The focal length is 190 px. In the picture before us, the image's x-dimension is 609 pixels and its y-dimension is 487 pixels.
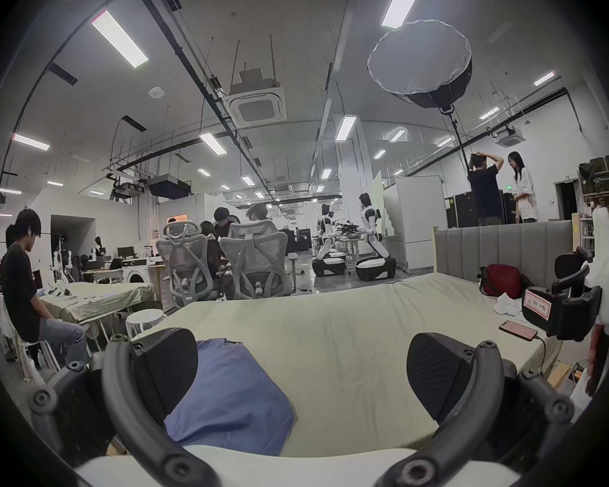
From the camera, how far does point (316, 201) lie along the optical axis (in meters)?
8.384

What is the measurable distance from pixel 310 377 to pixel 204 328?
64.1 cm

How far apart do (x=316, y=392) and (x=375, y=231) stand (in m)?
3.078

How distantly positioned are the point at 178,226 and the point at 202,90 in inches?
106.46

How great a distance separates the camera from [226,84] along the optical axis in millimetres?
3678

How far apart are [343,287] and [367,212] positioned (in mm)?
1329

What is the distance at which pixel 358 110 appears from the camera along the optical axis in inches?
216.28

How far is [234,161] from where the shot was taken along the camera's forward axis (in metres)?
7.470

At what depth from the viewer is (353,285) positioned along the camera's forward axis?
10.232 ft

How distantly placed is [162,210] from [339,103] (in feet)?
25.185

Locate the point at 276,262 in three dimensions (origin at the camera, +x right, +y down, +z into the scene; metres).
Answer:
(-0.211, 0.146, 1.453)

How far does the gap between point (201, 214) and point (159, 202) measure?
2.171 meters

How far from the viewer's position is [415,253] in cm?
315.1

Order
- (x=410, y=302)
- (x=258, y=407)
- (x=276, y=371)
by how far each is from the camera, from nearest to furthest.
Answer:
(x=258, y=407)
(x=276, y=371)
(x=410, y=302)

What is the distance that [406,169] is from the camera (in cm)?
774.7

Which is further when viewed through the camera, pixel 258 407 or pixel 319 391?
pixel 319 391

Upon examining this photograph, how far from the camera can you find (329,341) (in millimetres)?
676

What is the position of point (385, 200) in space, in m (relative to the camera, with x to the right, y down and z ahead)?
(1.765, -0.941, 3.920)

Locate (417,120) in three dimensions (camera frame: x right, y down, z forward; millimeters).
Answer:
(4509, -4861, 5767)

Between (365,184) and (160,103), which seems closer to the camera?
(160,103)

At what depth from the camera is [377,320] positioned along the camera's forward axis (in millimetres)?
788

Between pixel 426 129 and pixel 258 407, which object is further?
pixel 426 129

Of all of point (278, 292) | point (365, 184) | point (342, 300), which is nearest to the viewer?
point (342, 300)
